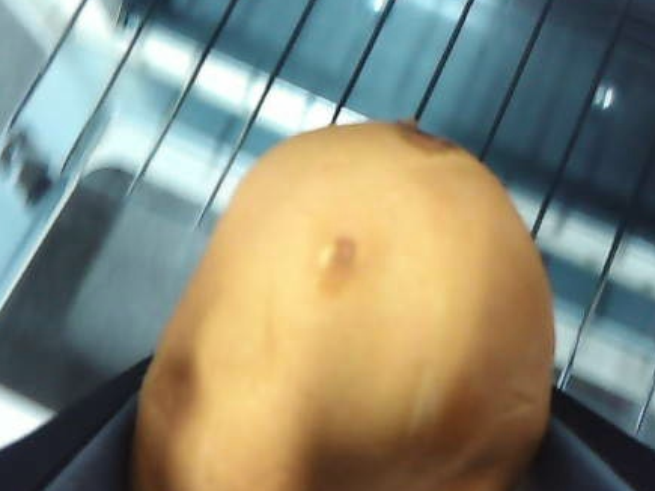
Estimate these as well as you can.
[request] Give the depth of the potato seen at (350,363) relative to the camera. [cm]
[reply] About 7.9 centimetres from the camera.
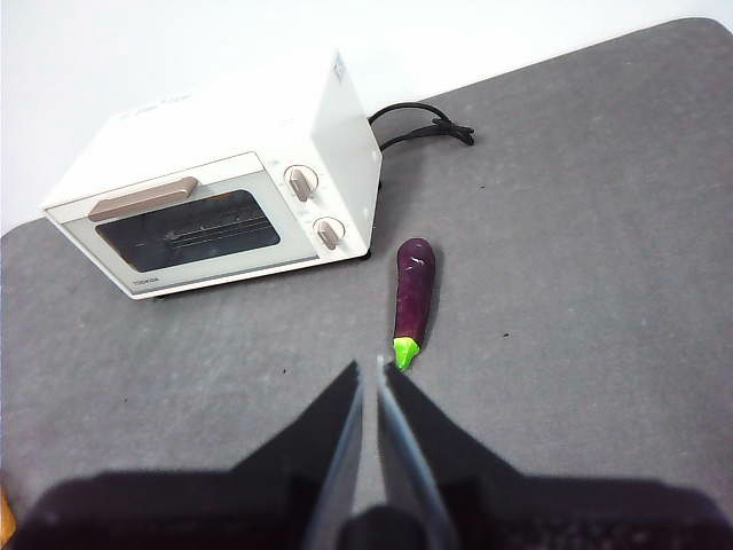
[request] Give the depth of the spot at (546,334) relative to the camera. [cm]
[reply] About 50.0 centimetres from the camera.
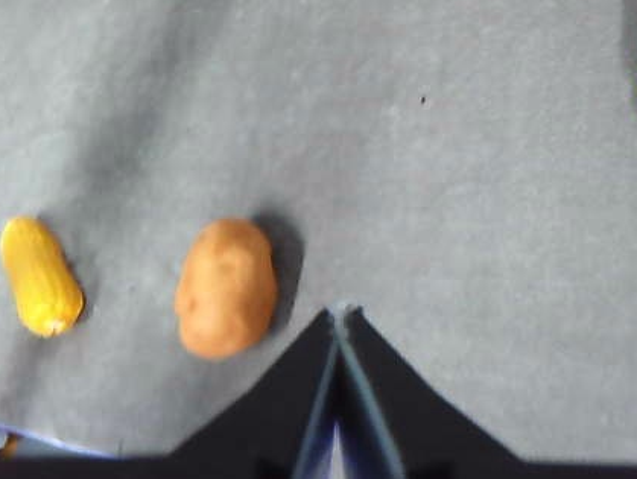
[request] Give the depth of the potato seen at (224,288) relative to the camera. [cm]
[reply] About 43.3 centimetres from the camera.
